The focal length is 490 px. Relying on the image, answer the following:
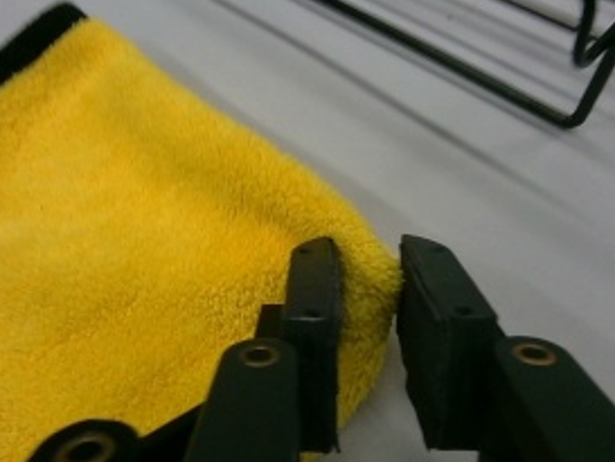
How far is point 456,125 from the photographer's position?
0.157m

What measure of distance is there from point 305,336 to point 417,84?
12.4 centimetres

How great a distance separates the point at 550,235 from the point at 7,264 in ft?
0.464

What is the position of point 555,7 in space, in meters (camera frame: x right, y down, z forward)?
(0.094, -0.084, 0.183)

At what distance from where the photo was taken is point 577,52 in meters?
0.166

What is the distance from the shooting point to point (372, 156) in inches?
6.06

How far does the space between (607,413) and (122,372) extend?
0.274 ft

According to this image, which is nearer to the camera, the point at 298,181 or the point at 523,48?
the point at 298,181

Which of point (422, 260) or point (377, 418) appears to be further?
point (377, 418)

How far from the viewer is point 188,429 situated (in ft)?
0.207

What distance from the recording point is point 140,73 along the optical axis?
0.541ft

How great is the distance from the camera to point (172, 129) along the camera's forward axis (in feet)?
0.468

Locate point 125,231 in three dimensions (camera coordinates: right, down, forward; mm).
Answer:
(-46, 0, 125)

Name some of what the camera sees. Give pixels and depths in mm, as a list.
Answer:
- towel (75, 289): 112 mm

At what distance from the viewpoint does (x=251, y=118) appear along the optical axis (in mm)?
168

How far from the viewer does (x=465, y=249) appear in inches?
5.25

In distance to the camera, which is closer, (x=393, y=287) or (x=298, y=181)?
(x=393, y=287)

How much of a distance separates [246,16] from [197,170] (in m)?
0.097
